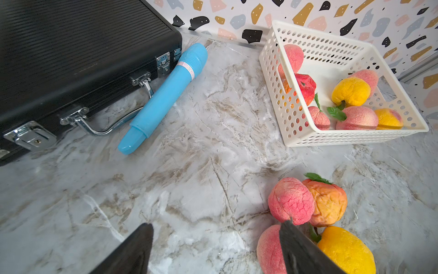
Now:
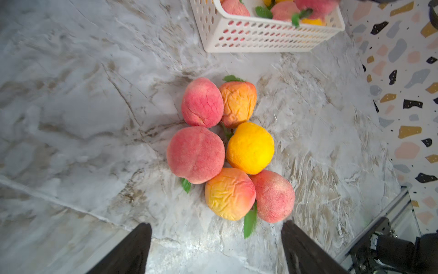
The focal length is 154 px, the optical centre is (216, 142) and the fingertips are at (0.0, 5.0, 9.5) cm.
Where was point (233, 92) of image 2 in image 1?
[322, 194]
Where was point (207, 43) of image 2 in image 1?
[289, 140]
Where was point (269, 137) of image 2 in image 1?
[369, 252]
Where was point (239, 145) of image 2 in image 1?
[335, 256]
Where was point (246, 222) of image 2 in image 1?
out of view
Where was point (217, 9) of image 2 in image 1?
[310, 125]
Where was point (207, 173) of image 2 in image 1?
out of view
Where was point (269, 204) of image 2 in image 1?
out of view
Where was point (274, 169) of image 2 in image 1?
out of view
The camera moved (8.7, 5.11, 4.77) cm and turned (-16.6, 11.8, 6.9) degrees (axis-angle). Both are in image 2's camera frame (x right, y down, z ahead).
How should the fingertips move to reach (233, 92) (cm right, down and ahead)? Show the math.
In image 1: (322, 194)
Lens distortion: small
With the camera's turn undone = (322, 194) rotated by (16.6, -11.8, -6.9) degrees = (280, 135)
Disparity in x = 280 - 233 = 47 px
Pixels from centre = 280 - 216 = 64 px
Depth = (focal length * move right - pixels from centre * move ahead) / disparity = (154 * 8.7 - 64 * 4.77) / 47 = (1339.8 - 305.28) / 47 = 1034.52 / 47 = 22.0 cm
Right of the camera ≈ 2.3 cm
Down from the camera ≈ -6.8 cm
Offset = (right, down, depth) - fingertips = (2.3, -6.8, 22.0) - (0.0, 5.0, 9.5) = (2.3, -11.8, 12.5) cm
If I closed now, would that point be between the fingertips? no
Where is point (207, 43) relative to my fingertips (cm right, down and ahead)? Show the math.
In image 1: (289, 140)
Lens distortion: small, but non-square pixels can throw off triangulation
Estimated depth ≈ 25.8 cm
Right of the camera ≈ -1.6 cm
Down from the camera ≈ -15.6 cm
Offset = (right, down, depth) - fingertips = (-1.6, -15.6, 25.8) - (0.0, 5.0, 9.5) = (-1.6, -20.6, 16.3) cm
If I closed now, would that point be between the fingertips? no
